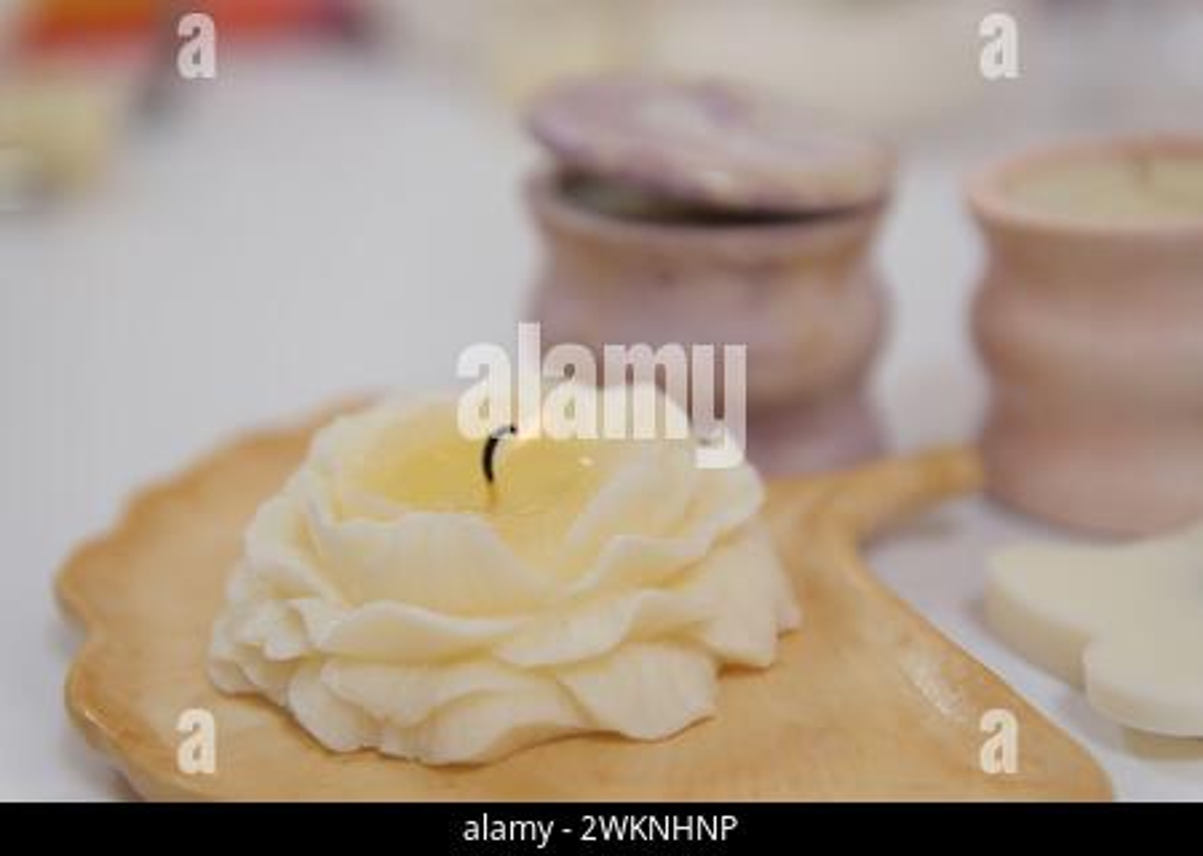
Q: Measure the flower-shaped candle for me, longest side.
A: 9.0 cm
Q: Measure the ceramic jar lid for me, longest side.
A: 7.0 cm
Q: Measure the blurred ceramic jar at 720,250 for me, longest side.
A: 9.3 cm
